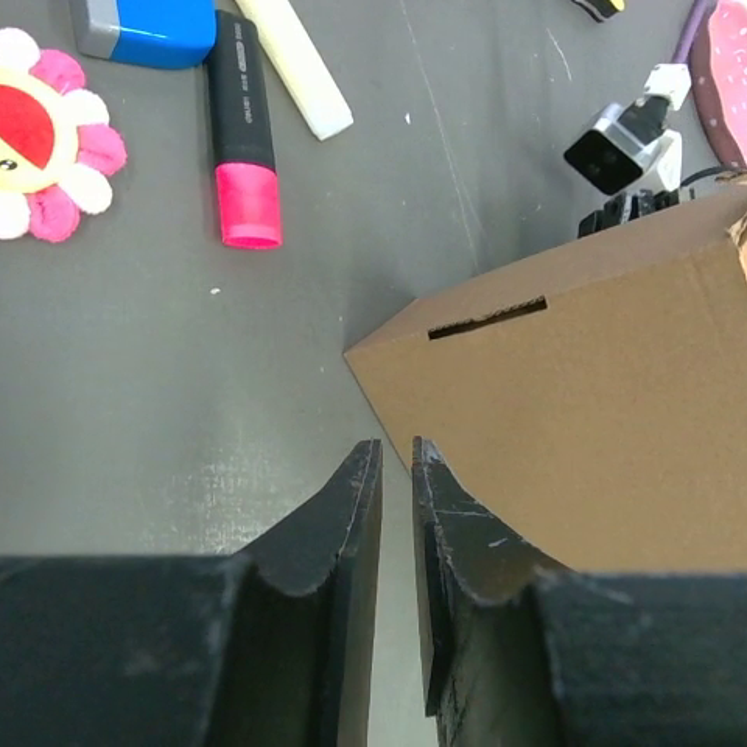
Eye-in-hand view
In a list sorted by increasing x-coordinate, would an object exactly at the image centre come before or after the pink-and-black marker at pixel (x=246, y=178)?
after
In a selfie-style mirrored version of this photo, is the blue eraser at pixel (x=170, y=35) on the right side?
yes
